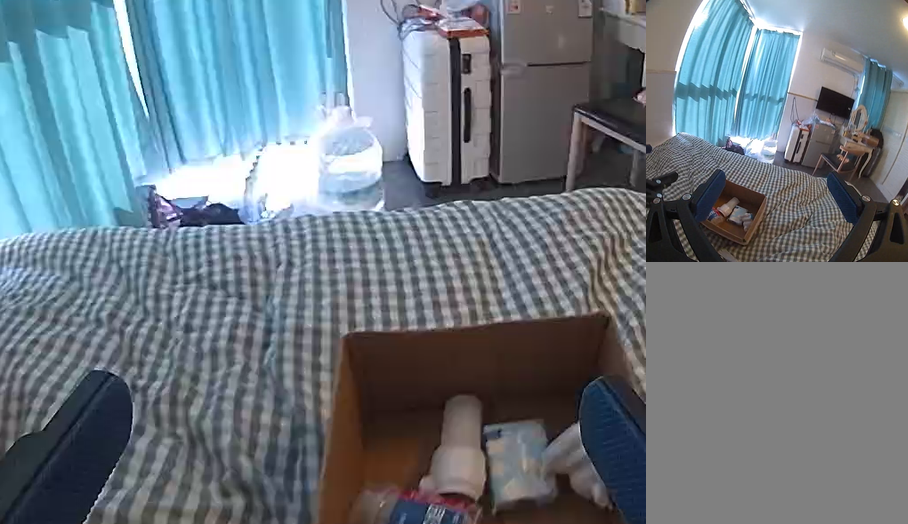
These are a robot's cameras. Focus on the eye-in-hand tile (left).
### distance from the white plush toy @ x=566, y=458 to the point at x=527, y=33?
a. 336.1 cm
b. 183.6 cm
b

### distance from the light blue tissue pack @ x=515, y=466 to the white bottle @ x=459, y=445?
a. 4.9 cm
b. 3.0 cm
a

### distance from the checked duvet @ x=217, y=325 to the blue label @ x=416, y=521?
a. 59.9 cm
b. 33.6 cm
b

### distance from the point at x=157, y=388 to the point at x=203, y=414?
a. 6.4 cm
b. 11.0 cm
a

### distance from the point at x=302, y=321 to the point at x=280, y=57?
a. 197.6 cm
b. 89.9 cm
a

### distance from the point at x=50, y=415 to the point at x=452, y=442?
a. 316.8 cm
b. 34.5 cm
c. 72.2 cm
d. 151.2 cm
b

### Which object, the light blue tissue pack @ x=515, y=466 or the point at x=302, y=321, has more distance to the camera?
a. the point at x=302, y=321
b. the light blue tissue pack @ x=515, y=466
a

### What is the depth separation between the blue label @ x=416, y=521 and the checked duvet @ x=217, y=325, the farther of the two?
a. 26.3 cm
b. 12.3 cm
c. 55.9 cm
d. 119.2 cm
a

